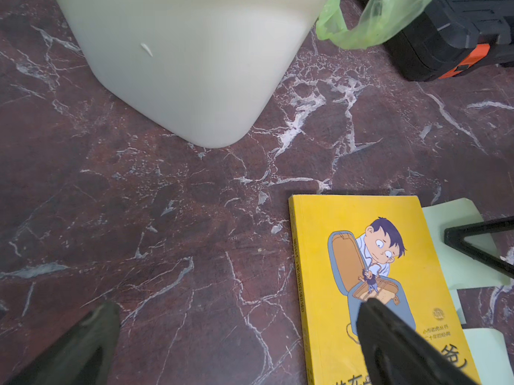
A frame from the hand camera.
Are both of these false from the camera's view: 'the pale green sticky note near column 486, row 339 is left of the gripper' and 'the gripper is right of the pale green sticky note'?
Yes.
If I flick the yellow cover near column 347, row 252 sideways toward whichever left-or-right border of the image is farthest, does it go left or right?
Left.
